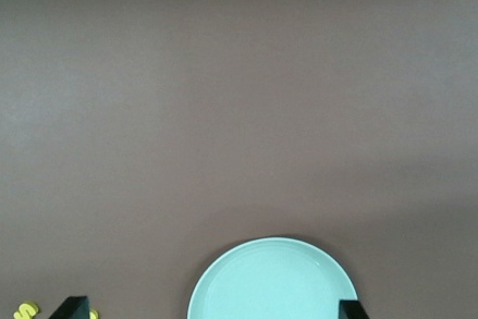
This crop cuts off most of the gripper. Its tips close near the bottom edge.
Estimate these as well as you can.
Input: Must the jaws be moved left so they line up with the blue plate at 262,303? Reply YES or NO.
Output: NO
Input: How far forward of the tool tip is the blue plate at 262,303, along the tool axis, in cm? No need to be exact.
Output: Roughly 32 centimetres.
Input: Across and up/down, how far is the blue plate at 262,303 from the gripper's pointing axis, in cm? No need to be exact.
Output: 3 centimetres right; 15 centimetres down.
